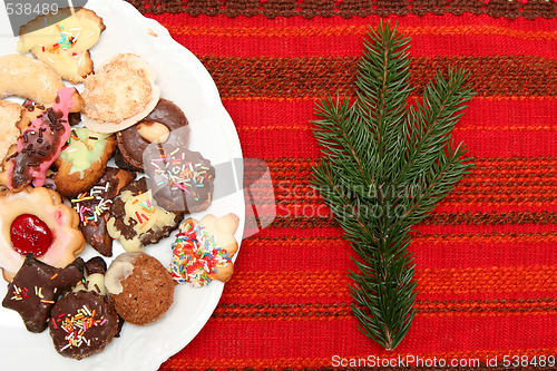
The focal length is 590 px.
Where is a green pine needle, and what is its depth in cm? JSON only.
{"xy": [388, 173], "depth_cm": 38.2}
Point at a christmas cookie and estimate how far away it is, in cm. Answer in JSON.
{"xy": [100, 208], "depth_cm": 38.1}
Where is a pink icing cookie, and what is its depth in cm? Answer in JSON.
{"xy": [41, 143], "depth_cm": 36.0}
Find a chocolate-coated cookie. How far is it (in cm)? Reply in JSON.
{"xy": [139, 217], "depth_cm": 37.5}
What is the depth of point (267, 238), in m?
0.405
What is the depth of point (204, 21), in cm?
41.5
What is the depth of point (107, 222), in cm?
38.2
